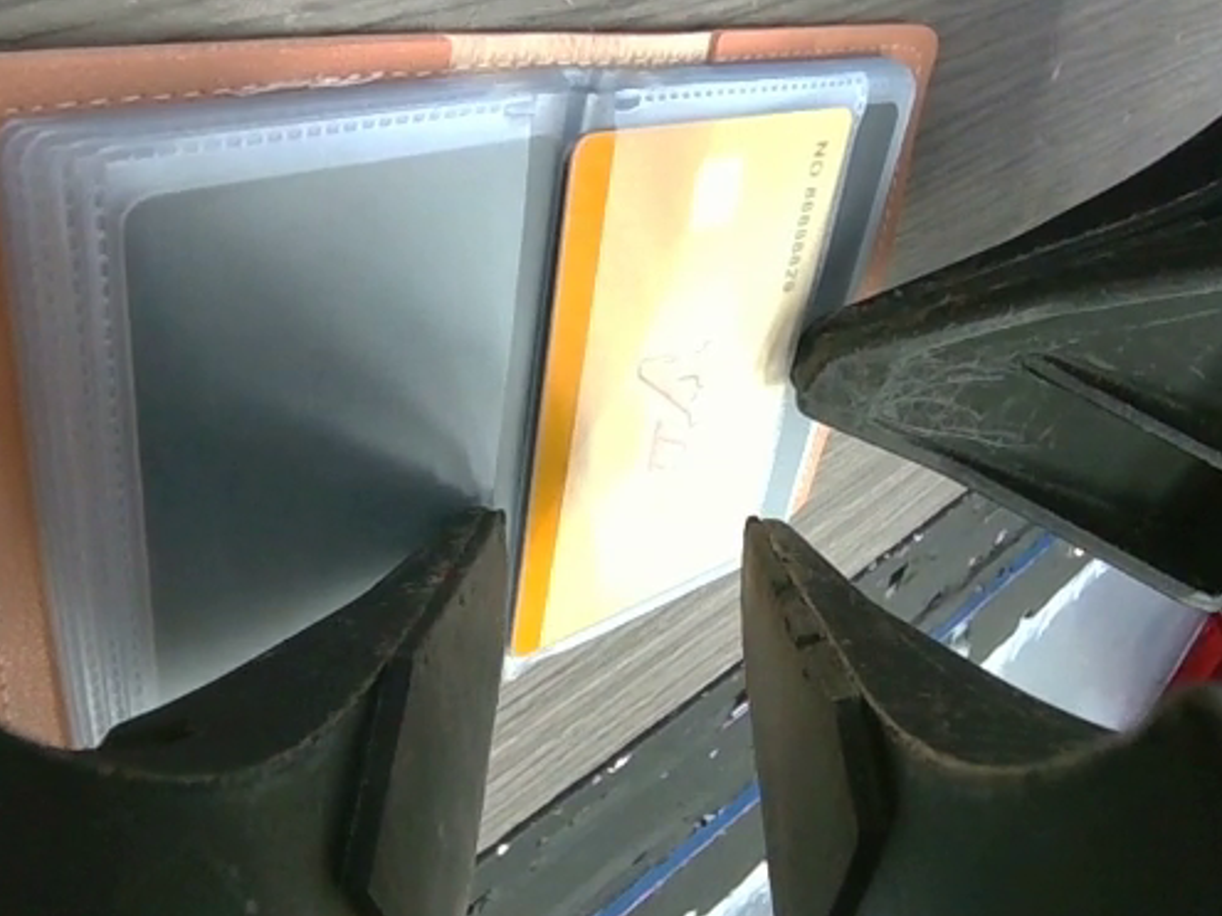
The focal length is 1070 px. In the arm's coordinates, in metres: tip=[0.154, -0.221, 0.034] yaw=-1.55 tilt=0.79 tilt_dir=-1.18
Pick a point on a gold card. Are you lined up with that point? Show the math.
Gold card: pixel (697, 211)
Where the gripper would land, going straight down: (552, 478)
Offset right in the picture ~ 0.024 m
Offset up in the picture ~ 0.037 m
Picture right, in the arm's axes = (cos(yaw), sin(yaw)) = (cos(-1.55), sin(-1.55)) = (0.021, -1.000)
Picture up, in the arm's axes = (-sin(yaw), cos(yaw)) = (1.000, 0.021)
Move = offset right * picture right + offset up * picture up = 0.024 * (0.021, -1.000) + 0.037 * (1.000, 0.021) = (0.038, -0.023) m
Target = tip + move = (0.154, -0.221) + (0.038, -0.023) = (0.192, -0.244) m
Length of the move = sqrt(0.038**2 + (-0.023)**2) = 0.044 m
Lined up (within 0.02 m)? 0.044 >= 0.02, so no
